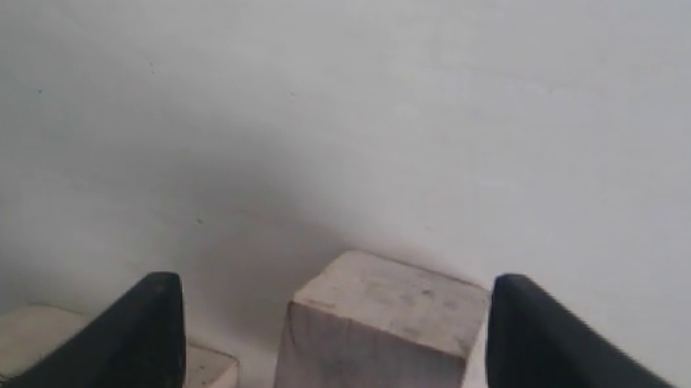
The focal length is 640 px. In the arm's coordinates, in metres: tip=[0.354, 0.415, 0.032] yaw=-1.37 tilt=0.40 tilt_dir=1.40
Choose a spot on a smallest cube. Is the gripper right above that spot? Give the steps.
Smallest cube: at (375, 375)
Spot straight below the gripper: (397, 230)
Gap right in the picture ≈ 0.007 m, after correcting for the viewing angle (in raw pixels, the point is left of the landing spot)
Gap up in the picture ≈ -0.016 m
Picture right, in the arm's axes = (cos(yaw), sin(yaw)) = (cos(-1.37), sin(-1.37)) = (0.199, -0.980)
Picture up, in the arm's axes = (-sin(yaw), cos(yaw)) = (0.980, 0.199)
Move = gap right × picture right + gap up × picture up = 0.007 × (0.199, -0.980) + (-0.016) × (0.980, 0.199) = (-0.014, -0.010) m
Target = tip + move = (0.354, 0.415) + (-0.014, -0.010) = (0.340, 0.405) m
Distance to move = √((-0.014)² + (-0.010)²) = 0.017 m
Lined up (within 0.02 m)? 0.017 < 0.02, so yes
